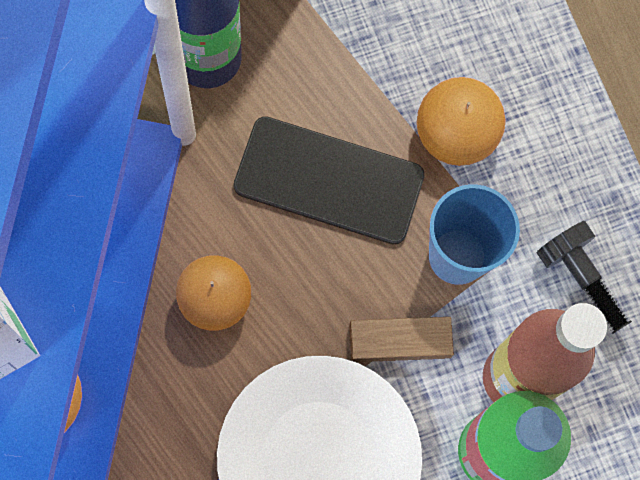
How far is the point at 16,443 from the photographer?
788mm

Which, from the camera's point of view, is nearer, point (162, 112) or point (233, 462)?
point (233, 462)

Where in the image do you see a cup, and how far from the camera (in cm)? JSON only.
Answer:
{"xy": [471, 233], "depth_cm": 110.6}

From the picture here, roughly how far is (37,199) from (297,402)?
32.8 cm

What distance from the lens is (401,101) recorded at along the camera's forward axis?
1139 mm

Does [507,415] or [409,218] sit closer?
[507,415]

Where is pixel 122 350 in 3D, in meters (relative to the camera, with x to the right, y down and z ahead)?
(-0.159, 0.089, 1.058)

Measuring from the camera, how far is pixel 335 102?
3.728 ft

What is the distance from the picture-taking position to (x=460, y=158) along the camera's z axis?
1083mm

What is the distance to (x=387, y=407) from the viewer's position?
105.8 cm

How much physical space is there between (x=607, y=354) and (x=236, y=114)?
0.374 metres

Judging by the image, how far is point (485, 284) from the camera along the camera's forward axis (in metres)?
1.102

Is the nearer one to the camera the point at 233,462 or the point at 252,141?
the point at 233,462

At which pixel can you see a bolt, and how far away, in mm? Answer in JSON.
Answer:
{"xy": [583, 270], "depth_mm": 1074}

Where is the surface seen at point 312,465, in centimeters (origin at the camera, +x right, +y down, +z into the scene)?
(-0.6, 18.1, 105.5)

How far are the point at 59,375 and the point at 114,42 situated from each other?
8.65 inches

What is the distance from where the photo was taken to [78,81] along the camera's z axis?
846 mm

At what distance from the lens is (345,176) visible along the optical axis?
3.647ft

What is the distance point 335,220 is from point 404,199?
0.061 meters
